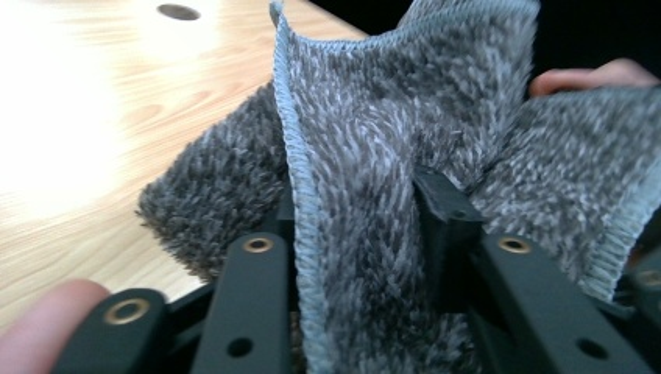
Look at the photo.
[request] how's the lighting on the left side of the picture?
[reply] very bright, washed out
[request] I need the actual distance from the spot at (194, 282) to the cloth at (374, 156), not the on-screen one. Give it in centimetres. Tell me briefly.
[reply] Around 13.9 cm, point to point.
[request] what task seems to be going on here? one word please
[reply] folding
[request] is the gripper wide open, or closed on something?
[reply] closed on something
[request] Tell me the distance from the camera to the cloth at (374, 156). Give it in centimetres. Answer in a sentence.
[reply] The cloth at (374, 156) sits about 9.5 cm away.
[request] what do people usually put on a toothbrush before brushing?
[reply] toothpaste
